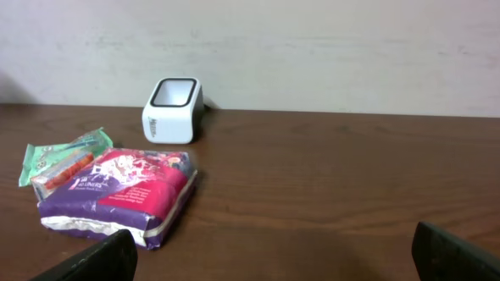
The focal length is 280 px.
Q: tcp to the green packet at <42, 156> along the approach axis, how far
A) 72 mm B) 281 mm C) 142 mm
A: B
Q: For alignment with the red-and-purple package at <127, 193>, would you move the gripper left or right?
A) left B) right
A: A
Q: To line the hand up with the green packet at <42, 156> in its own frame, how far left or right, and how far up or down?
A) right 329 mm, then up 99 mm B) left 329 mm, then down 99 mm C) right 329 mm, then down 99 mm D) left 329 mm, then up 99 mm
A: B
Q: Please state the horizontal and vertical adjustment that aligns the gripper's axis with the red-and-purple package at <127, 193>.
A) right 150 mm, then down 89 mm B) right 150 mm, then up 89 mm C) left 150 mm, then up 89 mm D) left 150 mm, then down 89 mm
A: D
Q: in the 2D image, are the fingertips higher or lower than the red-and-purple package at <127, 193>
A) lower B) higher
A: A
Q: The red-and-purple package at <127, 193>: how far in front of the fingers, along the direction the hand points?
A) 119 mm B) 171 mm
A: B
